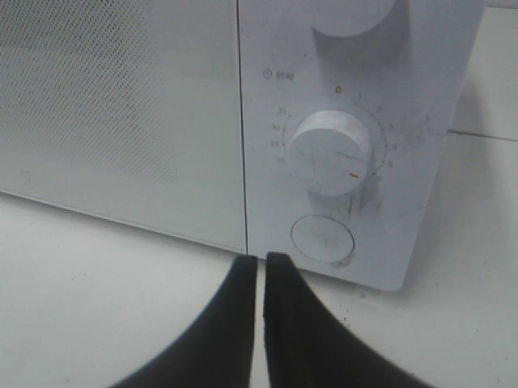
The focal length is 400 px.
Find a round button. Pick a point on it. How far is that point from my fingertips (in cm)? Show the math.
Where the fingertips would meet: pixel (259, 284), depth ≈ 12.0 cm
Round button: pixel (323, 239), depth ≈ 22.8 cm
Ahead = object depth - fingertip depth = 22.8 - 12.0 = 10.8 cm
Right of the fingertips ≈ 3.6 cm
Down from the fingertips ≈ 0.3 cm
Total distance = √(ahead² + right² + down²) = √(10.8² + 3.6² + 0.3²) = 11.4 cm
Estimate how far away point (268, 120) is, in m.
0.197
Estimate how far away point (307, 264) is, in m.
0.243
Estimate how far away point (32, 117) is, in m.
0.255
